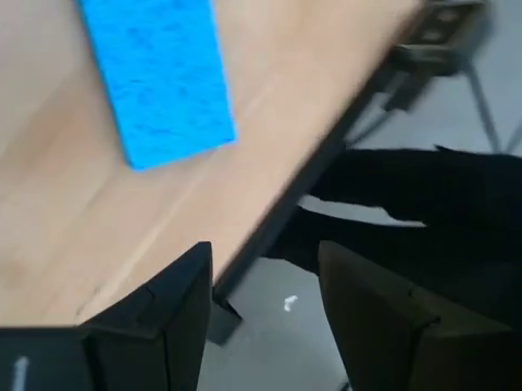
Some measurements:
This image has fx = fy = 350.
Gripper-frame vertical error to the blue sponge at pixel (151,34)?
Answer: 7.3 centimetres up
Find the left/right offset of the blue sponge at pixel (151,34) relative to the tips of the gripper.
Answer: 5.2 centimetres left
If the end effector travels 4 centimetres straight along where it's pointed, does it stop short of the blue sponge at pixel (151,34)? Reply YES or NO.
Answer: YES
